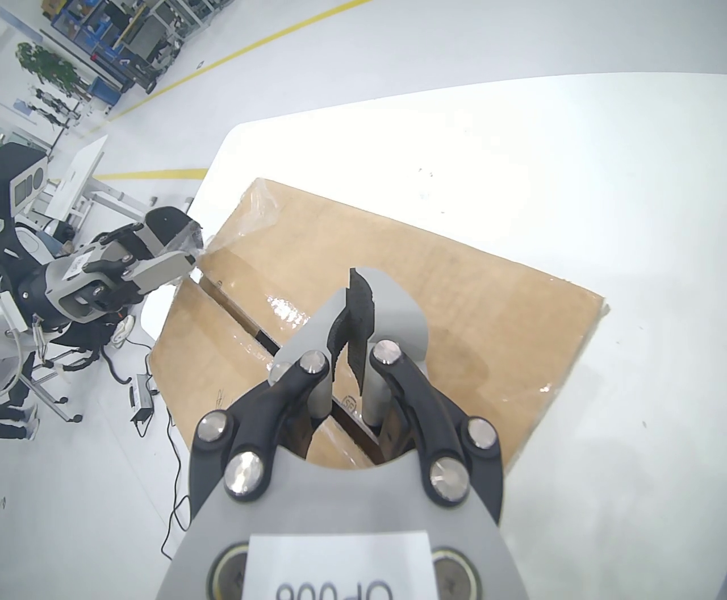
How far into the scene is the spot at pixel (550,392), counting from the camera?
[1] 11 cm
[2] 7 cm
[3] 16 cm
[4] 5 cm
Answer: [1]
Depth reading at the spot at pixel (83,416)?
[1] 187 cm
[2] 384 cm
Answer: [1]
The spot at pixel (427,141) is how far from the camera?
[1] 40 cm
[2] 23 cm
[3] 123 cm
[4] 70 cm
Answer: [1]
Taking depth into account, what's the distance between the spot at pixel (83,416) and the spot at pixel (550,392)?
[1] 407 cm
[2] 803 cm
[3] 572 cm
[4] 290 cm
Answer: [4]
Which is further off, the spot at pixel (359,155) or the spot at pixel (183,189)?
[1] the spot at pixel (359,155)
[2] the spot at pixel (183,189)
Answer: [2]
